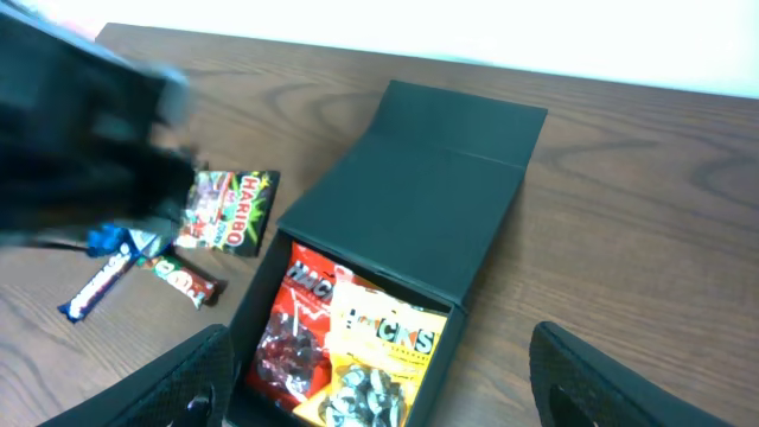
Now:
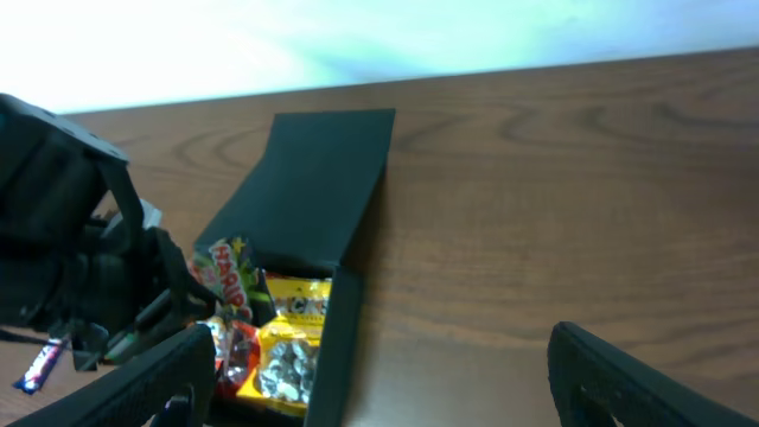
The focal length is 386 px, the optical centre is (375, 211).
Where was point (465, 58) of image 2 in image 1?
[664, 65]
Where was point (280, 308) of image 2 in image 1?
[365, 328]
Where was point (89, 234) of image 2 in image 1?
moved
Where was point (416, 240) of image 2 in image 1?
[546, 284]
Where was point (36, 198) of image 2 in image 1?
moved
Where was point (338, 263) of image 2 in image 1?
[459, 302]
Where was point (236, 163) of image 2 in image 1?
[333, 127]
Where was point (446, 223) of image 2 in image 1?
[591, 275]
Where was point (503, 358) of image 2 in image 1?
out of view
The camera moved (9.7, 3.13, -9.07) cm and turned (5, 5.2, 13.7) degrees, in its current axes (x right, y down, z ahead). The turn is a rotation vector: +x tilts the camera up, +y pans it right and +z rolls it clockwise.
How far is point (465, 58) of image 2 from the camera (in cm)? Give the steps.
Same point in image 1: (664, 65)
Lens distortion: small
With the camera's turn undone = (664, 65) rotated by (-5, -5.2, -13.7) degrees = (570, 55)
Disparity in x = 570 - 465 = 105 px
Pixels from centre = 570 - 375 = 195 px
Depth = (focal length * move right - pixels from centre * move ahead) / disparity = (386 * 9.7 - 195 * (-9.07)) / 105 = (3744.2 - (-1768.65)) / 105 = 5512.85 / 105 = 52.5 cm
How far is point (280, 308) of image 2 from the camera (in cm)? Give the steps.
Same point in image 1: (365, 328)
Lens distortion: small
With the camera's turn undone = (365, 328) rotated by (-5, -5.2, -13.7) degrees = (362, 369)
Disparity in x = 362 - 280 = 82 px
Pixels from centre = 362 - 375 = -13 px
Depth = (focal length * move right - pixels from centre * move ahead) / disparity = (386 * 9.7 - (-13) * (-9.07)) / 82 = (3744.2 - 117.91) / 82 = 3626.29 / 82 = 44.2 cm
